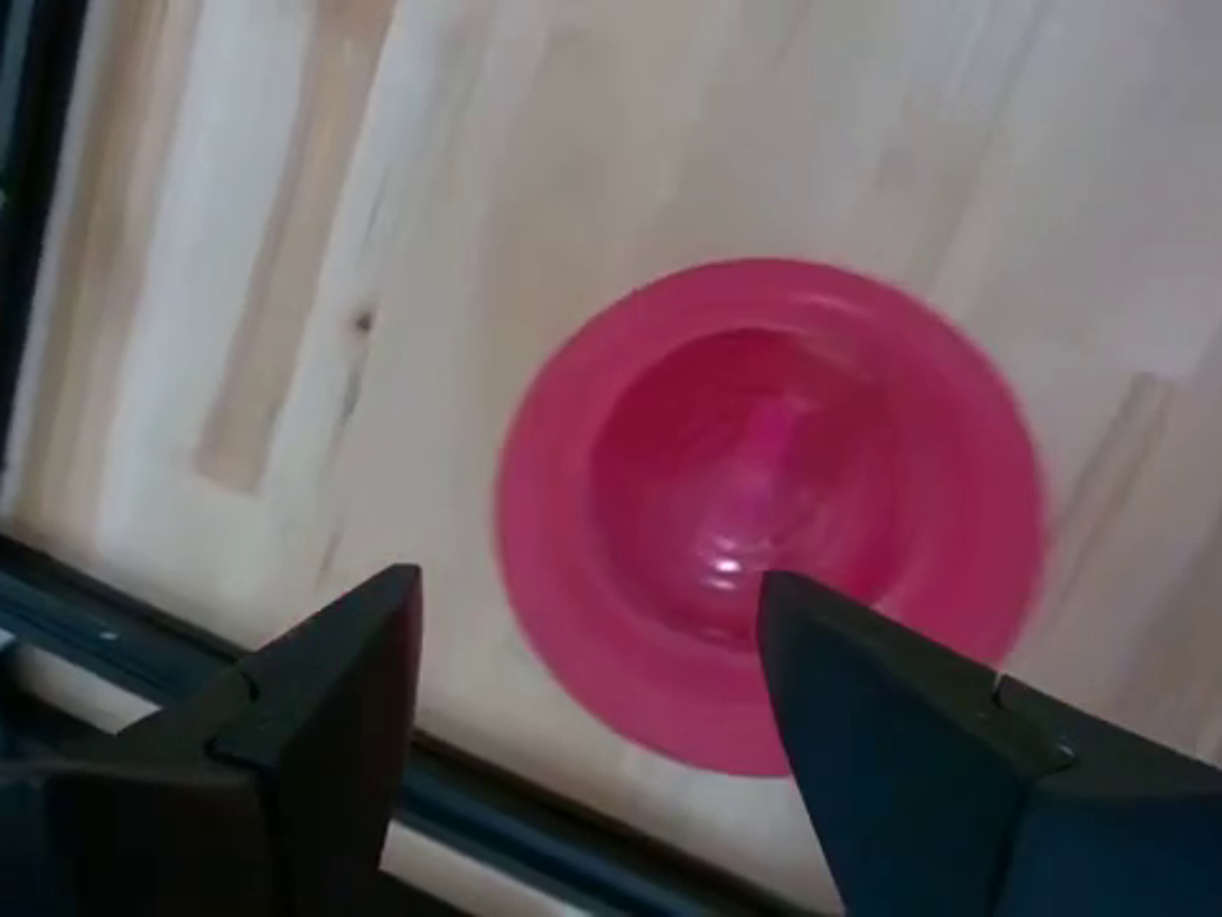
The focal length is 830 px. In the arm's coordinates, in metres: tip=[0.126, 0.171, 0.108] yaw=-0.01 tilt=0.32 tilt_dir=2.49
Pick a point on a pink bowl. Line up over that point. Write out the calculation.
Pink bowl: at (770, 424)
Going straight down, the gripper lands at: (684, 463)
Offset right in the picture ≈ 0.023 m
Offset up in the picture ≈ 0.011 m
Picture right, in the arm's axes = (cos(yaw), sin(yaw)) = (cos(-0.01), sin(-0.01)) = (1.000, -0.010)
Picture up, in the arm's axes = (-sin(yaw), cos(yaw)) = (0.010, 1.000)
Move = offset right × picture right + offset up × picture up = 0.023 × (1.000, -0.010) + 0.011 × (0.010, 1.000) = (0.023, 0.011) m
Goal = tip + move = (0.126, 0.171) + (0.023, 0.011) = (0.149, 0.182) m
Distance to move = √(0.023² + 0.011²) = 0.025 m
Lined up before moving (within 0.02 m)? 0.025 ≥ 0.02, so no
